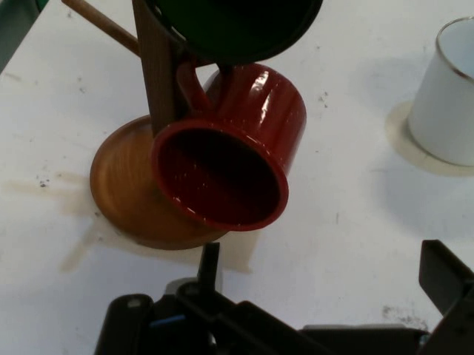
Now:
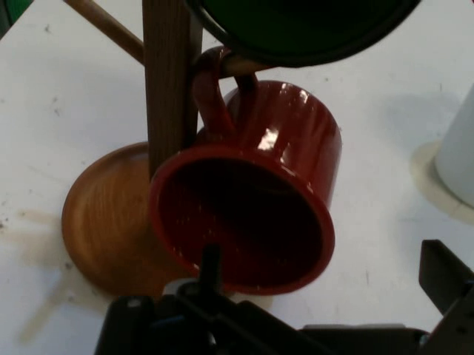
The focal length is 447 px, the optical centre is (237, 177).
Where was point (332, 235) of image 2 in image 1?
[285, 183]
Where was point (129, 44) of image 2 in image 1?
[127, 41]
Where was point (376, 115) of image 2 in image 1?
[360, 79]
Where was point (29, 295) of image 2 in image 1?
[68, 237]
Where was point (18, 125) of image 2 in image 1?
[51, 102]
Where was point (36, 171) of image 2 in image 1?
[68, 141]
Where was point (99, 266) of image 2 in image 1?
[120, 214]
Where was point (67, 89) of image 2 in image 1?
[88, 68]
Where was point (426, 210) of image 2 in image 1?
[394, 162]
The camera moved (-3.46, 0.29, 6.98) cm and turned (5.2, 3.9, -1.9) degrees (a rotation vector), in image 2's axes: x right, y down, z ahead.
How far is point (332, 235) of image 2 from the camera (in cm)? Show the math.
Same point in image 1: (285, 183)
Lens distortion: small
Without the rotation = (285, 183) rotated by (-5.2, -3.9, 1.9) degrees = (254, 225)
Disparity in x = 254 - 332 = -78 px
Pixels from centre = 254 - 237 = 17 px
Depth = (focal length * move right - pixels from centre * move ahead) / disparity = (447 * (-3.46) - 17 * 6.98) / (-78) = (-1546.62 - 118.66) / (-78) = -1665.28 / (-78) = 21.3 cm
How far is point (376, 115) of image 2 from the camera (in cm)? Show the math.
Same point in image 1: (360, 79)
Lens distortion: small
Without the rotation = (360, 79) rotated by (-5.2, -3.9, 1.9) degrees = (329, 126)
Disparity in x = 329 - 376 = -47 px
Pixels from centre = 329 - 237 = 92 px
Depth = (focal length * move right - pixels from centre * move ahead) / disparity = (447 * (-3.46) - 92 * 6.98) / (-47) = (-1546.62 - 642.16) / (-47) = -2188.78 / (-47) = 46.6 cm
